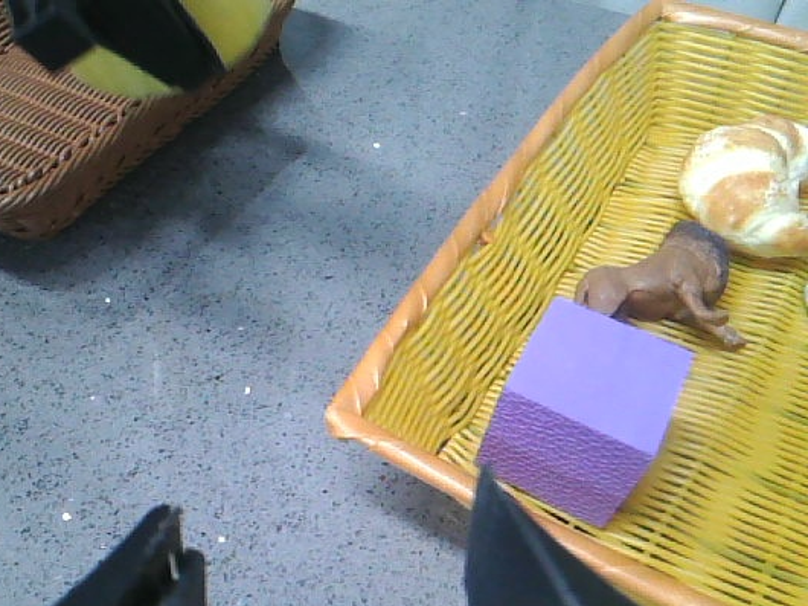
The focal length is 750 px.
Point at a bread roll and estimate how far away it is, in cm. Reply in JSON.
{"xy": [747, 183], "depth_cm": 40.3}
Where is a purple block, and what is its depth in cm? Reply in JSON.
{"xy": [587, 403], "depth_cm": 29.0}
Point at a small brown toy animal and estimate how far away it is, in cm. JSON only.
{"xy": [663, 281], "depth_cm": 38.3}
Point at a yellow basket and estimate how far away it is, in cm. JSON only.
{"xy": [442, 351], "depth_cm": 34.5}
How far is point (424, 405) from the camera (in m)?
0.333
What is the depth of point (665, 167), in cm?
47.4
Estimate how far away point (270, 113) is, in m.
0.550
